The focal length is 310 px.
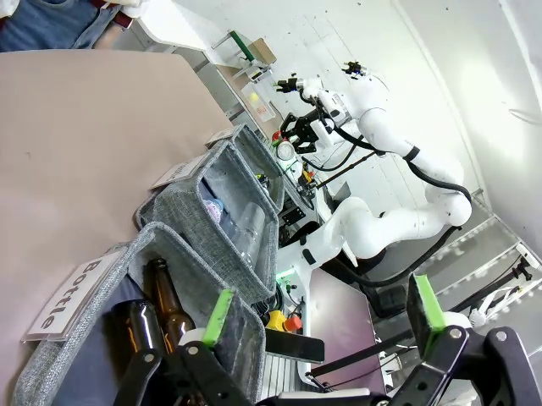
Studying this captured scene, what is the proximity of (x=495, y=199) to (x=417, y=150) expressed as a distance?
3341 millimetres

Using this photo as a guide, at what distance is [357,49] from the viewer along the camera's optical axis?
9.271 feet

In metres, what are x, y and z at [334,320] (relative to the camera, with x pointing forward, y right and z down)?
(1.066, 0.233, 0.420)

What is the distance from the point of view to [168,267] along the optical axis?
38.3 centimetres

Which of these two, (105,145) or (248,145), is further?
(248,145)

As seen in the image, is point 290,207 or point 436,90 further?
point 436,90

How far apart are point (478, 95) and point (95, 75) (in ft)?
10.92

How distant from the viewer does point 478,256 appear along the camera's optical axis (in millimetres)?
2877

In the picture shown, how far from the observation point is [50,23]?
1.351 feet

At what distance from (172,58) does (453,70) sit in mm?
3057

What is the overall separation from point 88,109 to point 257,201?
0.41 meters

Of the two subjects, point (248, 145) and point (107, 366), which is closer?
point (107, 366)

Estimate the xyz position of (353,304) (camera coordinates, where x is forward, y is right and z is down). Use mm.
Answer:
(1221, 348, 408)

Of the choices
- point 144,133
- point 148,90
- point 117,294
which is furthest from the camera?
point 148,90

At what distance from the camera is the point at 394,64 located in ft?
9.40

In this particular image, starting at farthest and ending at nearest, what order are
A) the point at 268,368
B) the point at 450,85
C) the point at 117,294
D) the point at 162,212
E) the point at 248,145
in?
the point at 450,85 → the point at 248,145 → the point at 268,368 → the point at 162,212 → the point at 117,294

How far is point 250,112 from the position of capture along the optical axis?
1747mm

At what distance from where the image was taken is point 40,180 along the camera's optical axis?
0.973 ft

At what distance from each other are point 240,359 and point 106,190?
11.97 inches

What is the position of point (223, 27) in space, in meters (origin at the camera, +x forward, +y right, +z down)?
(2.779, -0.488, -1.869)

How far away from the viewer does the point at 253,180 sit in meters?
0.68

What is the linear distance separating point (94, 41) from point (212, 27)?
1.90m

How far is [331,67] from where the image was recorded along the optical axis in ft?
9.57
